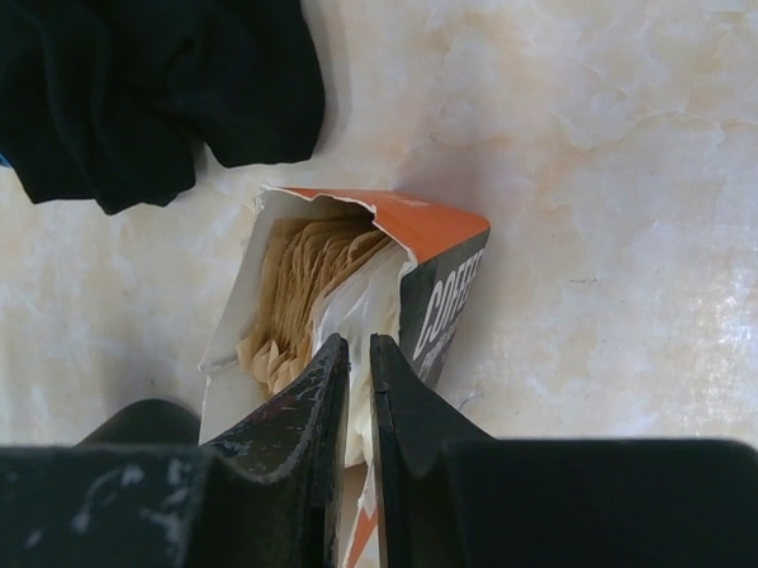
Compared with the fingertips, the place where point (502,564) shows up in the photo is lower.
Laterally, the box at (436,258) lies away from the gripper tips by 1 inch right.
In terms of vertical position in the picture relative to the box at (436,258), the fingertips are further down.
